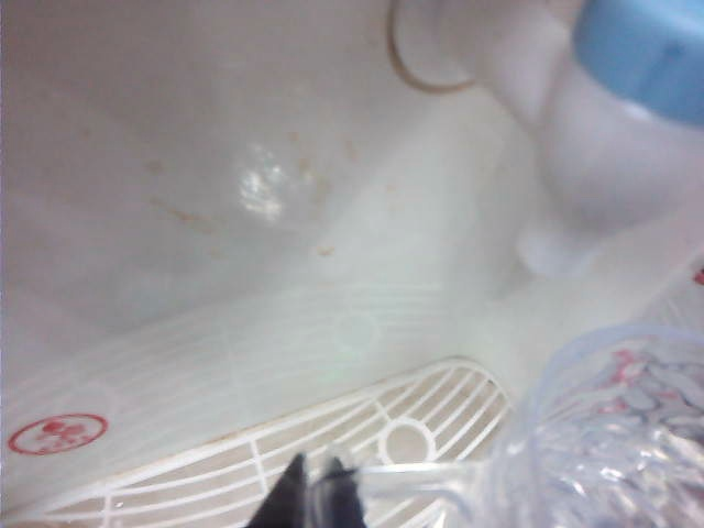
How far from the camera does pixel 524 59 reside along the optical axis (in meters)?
0.074

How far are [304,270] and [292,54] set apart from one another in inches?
2.39

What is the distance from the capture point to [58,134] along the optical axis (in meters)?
0.079

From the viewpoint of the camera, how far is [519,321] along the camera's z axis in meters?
0.197

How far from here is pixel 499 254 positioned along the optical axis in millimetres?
168

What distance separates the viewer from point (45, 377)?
0.407 ft

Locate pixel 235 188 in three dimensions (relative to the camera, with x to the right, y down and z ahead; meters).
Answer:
(-0.025, -0.016, 0.101)

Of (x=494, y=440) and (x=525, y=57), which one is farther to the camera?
(x=494, y=440)

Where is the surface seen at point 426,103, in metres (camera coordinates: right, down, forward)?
(0.013, -0.033, 0.103)

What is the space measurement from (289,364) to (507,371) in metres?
0.103

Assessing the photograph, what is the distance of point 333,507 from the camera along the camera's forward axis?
8.1 cm

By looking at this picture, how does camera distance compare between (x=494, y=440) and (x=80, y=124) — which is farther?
(x=494, y=440)

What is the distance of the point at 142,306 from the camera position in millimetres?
118

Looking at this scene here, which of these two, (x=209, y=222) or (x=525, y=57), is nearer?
(x=525, y=57)

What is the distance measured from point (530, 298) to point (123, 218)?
14.2 centimetres

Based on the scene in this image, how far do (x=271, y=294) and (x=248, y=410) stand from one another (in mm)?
73

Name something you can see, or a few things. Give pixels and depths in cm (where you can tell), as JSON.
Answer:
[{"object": "plastic mug", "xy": [616, 441]}, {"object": "cold water outlet", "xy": [644, 50]}, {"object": "white drip grid", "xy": [385, 441], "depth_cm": 21.2}]

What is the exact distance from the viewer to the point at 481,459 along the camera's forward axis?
213 mm
